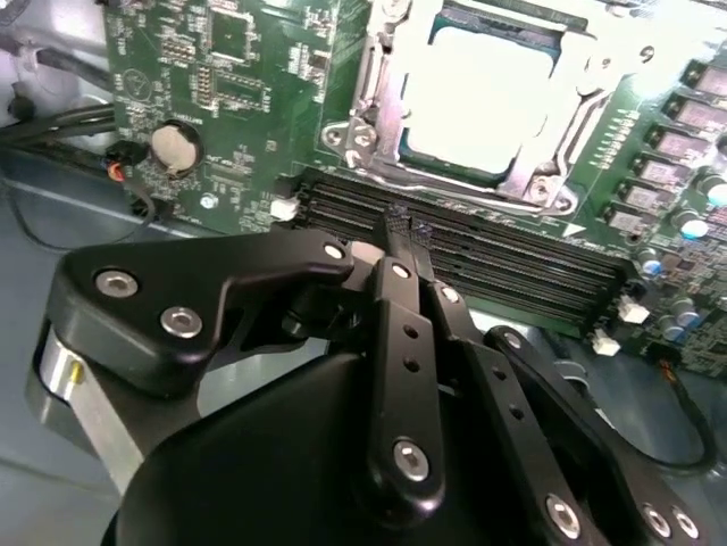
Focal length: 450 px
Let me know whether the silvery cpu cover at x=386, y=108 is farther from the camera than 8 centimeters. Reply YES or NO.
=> YES
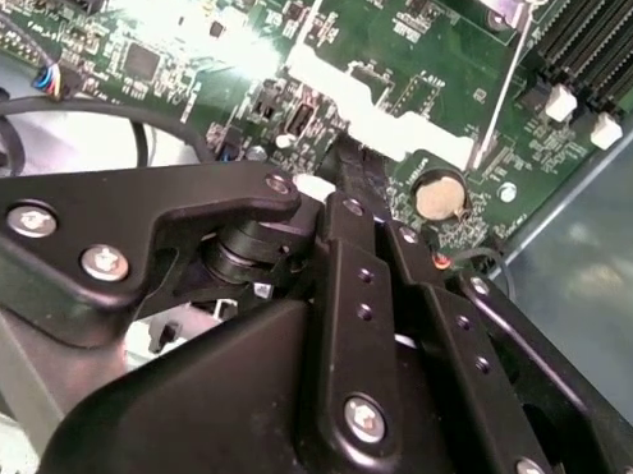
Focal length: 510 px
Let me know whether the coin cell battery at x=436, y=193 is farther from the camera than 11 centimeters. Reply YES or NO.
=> YES
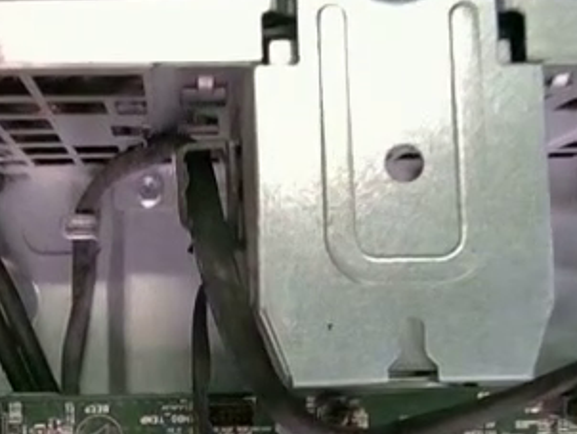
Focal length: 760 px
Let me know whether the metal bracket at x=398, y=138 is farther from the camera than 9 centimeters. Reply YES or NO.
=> YES
